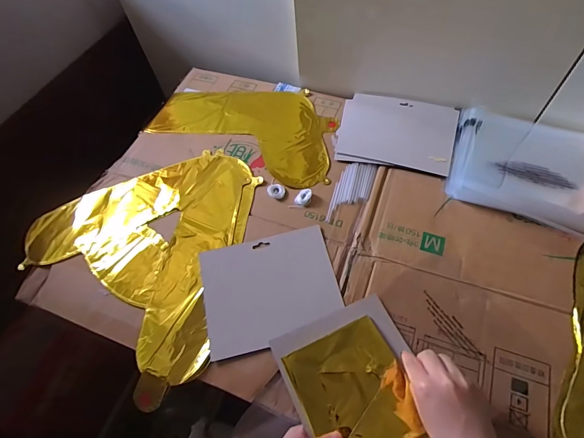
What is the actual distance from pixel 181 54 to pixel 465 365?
1065 mm

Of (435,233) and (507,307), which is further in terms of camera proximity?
(435,233)

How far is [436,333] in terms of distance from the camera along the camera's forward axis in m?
0.479

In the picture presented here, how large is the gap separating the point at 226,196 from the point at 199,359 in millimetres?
268

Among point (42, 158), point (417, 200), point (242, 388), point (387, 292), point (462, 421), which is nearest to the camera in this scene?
point (462, 421)

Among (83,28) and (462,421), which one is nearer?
(462,421)

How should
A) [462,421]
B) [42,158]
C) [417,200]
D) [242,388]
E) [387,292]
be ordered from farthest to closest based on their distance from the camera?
[42,158]
[417,200]
[387,292]
[242,388]
[462,421]

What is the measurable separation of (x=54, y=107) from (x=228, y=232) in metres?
0.730

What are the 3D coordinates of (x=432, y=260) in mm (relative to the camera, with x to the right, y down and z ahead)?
(212, 62, 531)

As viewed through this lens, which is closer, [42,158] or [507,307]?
[507,307]

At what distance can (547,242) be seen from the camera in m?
0.531

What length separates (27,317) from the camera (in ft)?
3.382

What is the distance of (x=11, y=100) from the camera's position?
36.41 inches

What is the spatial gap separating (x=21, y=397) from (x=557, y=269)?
1.233 m

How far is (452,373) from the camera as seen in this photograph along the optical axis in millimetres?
375

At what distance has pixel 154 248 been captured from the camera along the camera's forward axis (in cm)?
57.5

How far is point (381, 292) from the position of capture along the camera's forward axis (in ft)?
1.676

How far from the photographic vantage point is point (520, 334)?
47.1 cm

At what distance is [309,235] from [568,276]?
37.7 cm

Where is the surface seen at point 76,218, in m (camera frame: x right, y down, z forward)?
(-0.396, -0.002, 0.645)

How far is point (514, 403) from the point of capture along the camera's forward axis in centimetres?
43.4

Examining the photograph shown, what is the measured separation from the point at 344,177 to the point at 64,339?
968mm

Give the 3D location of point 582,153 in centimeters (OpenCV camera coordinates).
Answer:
(53.0, -12.1, 64.0)
